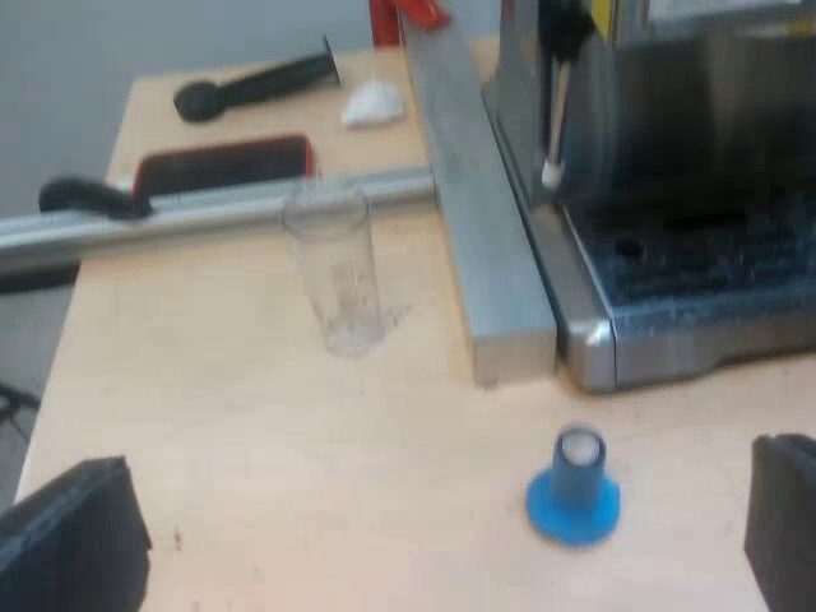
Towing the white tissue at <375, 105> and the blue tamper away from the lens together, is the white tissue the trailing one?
no
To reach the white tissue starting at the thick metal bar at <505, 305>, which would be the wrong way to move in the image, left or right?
right
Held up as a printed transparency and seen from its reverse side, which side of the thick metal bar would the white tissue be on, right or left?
right
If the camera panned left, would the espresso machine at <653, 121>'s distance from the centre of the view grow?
yes
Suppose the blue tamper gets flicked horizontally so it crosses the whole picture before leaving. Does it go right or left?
left
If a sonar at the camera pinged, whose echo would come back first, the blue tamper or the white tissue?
the blue tamper
